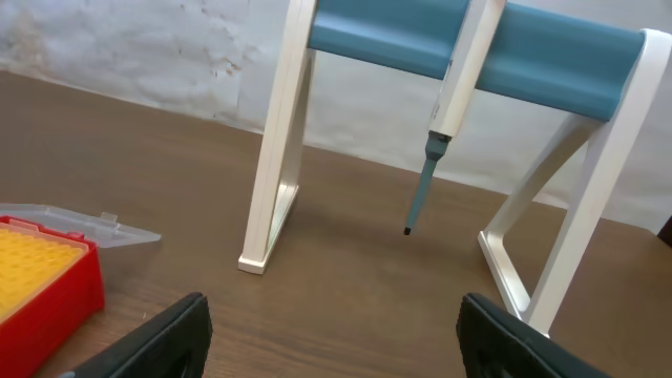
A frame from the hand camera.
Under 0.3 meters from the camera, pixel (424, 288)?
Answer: no
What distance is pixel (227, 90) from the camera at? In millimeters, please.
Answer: 598 millimeters
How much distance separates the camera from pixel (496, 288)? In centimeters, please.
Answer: 38.5 centimeters
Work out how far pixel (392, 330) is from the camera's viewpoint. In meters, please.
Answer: 0.305 meters
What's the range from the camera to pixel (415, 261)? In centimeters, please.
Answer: 39.6 centimeters
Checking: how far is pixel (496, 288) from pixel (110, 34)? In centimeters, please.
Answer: 70.6 centimeters
